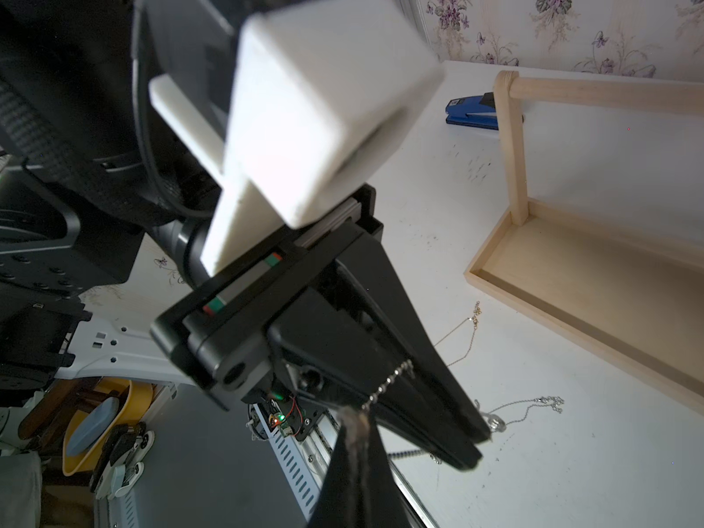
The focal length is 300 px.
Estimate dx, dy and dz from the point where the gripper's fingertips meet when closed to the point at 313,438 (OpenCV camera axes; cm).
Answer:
(-6.6, 22.4, 40.5)

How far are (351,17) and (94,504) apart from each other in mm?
1029

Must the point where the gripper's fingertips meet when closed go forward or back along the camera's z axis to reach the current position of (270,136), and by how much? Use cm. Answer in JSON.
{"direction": "back", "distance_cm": 4.6}

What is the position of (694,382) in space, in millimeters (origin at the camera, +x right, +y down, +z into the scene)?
(368, 119, 317)

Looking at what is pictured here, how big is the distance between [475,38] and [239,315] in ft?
2.669

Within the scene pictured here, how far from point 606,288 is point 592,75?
0.397m

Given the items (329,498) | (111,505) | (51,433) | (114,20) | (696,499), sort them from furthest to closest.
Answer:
(51,433) > (111,505) > (696,499) > (114,20) > (329,498)

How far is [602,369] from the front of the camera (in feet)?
1.181

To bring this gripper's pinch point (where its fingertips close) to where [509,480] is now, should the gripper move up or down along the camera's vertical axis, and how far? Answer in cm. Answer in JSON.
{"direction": "down", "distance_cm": 19.5}

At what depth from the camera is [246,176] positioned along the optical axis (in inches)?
2.39

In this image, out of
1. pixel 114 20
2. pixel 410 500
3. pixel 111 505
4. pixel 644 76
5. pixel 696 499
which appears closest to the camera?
pixel 114 20

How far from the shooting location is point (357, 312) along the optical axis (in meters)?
0.118

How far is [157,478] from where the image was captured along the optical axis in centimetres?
62.9

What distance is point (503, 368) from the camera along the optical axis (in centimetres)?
41.1

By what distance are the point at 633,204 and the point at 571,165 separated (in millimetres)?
106

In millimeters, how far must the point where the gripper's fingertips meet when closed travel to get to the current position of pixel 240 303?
53

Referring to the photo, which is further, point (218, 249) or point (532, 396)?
point (532, 396)

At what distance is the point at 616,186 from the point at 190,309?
57.4cm

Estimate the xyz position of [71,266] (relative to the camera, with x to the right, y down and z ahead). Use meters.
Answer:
(-0.135, 0.001, 0.143)

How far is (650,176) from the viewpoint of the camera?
16.56 inches

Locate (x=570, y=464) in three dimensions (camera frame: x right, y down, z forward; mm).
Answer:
(250, 215, 339)

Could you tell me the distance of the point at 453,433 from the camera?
100mm

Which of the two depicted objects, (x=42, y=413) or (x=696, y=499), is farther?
(x=42, y=413)

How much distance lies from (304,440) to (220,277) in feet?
1.605

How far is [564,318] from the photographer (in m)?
0.399

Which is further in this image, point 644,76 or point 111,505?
point 111,505

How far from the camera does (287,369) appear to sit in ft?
0.372
